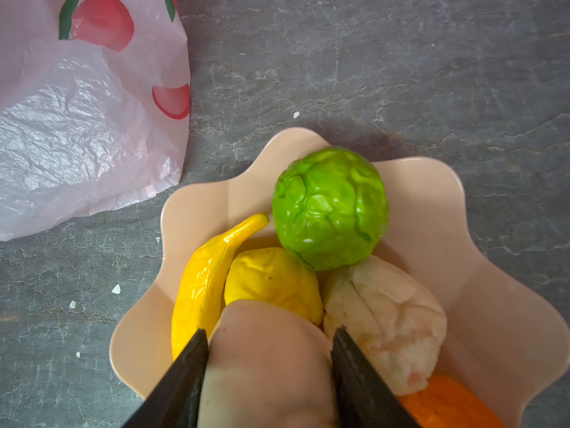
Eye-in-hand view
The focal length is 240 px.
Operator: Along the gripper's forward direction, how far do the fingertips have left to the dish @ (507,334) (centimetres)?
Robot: around 3 cm
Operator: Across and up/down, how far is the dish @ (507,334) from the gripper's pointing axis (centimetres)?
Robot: right 14 cm / down 3 cm
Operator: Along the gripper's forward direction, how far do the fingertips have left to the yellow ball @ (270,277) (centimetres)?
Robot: around 6 cm
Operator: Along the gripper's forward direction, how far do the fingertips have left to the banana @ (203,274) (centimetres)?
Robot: around 7 cm
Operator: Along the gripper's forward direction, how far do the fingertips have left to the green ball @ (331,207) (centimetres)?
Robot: around 4 cm
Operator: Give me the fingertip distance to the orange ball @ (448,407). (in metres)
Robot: around 0.10 m
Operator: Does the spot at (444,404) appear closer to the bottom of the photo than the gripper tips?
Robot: yep
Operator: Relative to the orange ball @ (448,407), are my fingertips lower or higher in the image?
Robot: higher
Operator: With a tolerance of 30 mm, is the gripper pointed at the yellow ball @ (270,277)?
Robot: yep
